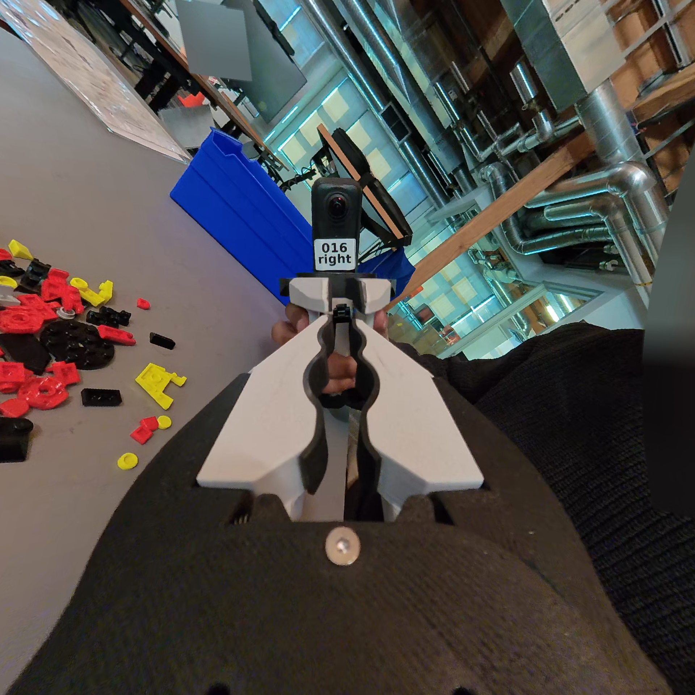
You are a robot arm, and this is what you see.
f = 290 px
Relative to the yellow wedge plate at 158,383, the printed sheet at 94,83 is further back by 231 millimeters.
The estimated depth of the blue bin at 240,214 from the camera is 402 millimeters.
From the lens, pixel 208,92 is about 2364 millimeters away.
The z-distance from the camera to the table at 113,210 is 268 millimeters.
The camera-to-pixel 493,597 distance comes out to 45 millimeters.
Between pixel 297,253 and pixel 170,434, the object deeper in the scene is pixel 297,253.
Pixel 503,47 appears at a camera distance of 2924 millimeters.
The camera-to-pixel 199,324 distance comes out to 265 millimeters.
